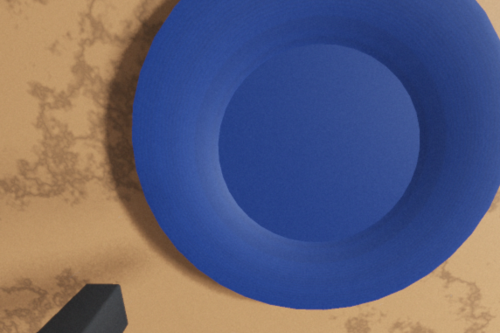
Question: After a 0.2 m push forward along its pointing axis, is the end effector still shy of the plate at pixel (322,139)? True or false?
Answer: false

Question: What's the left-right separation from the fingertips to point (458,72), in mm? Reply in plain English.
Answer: The horizontal offset in the image from the tool tip to point (458,72) is 64 mm to the right.

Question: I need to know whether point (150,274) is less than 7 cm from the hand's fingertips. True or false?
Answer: false

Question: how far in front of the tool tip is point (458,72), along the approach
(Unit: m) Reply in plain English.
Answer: Along the gripper's pointing direction, point (458,72) lies ahead of the fingertips by 0.091 m.

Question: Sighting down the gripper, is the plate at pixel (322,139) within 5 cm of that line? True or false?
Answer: true

